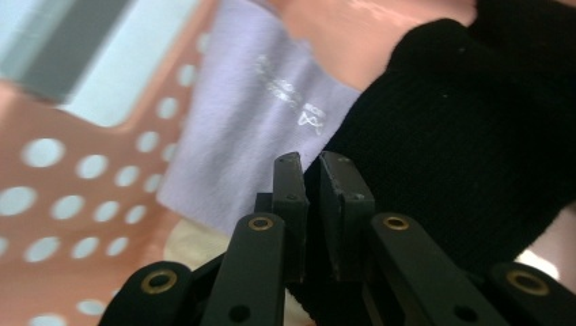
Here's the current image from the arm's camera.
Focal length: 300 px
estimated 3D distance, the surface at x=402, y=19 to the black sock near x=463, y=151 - 7.5 cm
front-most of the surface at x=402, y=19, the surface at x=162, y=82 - The surface at x=162, y=82
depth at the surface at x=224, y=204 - 10.2 cm
